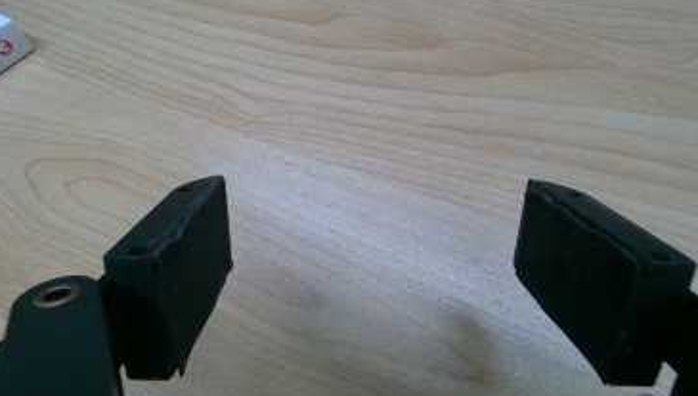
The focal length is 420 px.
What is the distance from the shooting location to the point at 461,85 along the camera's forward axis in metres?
0.169

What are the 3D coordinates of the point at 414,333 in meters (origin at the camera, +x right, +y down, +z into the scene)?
(0.018, 0.038, 0.118)

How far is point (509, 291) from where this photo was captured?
124 mm

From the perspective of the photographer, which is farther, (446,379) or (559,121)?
(559,121)

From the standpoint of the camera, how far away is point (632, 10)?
19.2cm

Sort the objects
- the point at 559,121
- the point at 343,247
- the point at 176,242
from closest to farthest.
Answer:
the point at 176,242 < the point at 343,247 < the point at 559,121

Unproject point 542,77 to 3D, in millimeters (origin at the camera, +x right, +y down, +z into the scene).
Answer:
(79, -49, 171)

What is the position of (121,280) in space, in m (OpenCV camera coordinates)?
(-0.036, 0.013, 0.064)

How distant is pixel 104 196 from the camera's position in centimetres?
14.6

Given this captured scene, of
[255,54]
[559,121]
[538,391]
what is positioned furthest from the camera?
[255,54]

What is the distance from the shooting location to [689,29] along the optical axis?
184mm

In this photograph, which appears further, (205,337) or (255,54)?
(255,54)

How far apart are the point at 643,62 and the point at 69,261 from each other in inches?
9.07

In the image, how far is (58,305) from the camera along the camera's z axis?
59 mm

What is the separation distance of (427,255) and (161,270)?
85 millimetres

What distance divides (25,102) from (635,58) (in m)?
0.260

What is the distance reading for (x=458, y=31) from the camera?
0.616ft

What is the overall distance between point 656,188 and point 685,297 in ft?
0.304

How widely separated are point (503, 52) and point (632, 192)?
7.7 centimetres

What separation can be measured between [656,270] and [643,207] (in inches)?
3.50

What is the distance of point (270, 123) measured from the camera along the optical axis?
0.531ft

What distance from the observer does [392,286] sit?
126 mm

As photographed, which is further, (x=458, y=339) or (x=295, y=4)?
(x=295, y=4)
